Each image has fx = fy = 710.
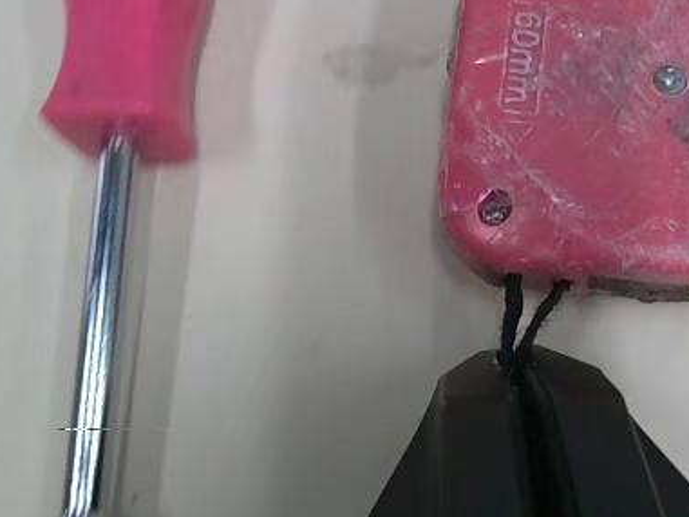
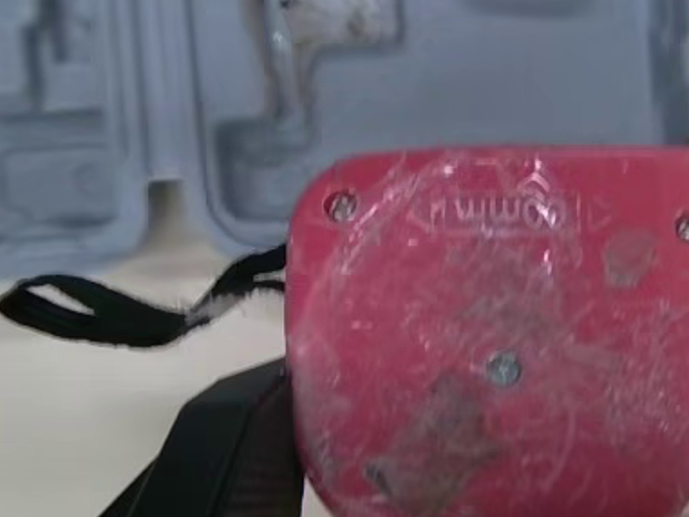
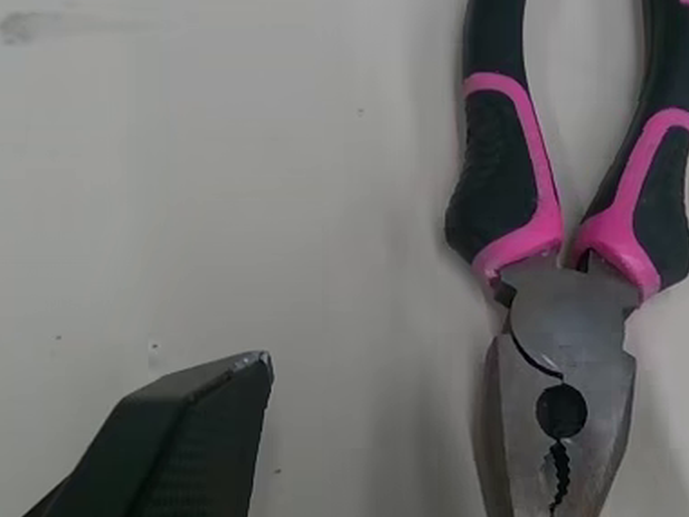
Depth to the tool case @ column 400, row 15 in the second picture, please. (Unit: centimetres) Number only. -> 17.5
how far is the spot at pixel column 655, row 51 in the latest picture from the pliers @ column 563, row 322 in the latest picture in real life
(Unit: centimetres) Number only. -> 7.6
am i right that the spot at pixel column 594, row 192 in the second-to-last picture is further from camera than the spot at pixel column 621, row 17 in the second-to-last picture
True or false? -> false
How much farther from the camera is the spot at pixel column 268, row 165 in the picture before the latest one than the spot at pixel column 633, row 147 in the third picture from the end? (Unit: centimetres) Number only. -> 8.4
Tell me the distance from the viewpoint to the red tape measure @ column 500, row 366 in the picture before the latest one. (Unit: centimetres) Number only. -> 8.6
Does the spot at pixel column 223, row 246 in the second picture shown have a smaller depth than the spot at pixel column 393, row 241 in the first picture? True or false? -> false
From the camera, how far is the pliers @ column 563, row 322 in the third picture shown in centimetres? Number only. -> 13.2
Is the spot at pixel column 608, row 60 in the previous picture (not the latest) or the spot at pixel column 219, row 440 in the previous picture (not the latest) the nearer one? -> spot at pixel column 219, row 440 in the previous picture (not the latest)
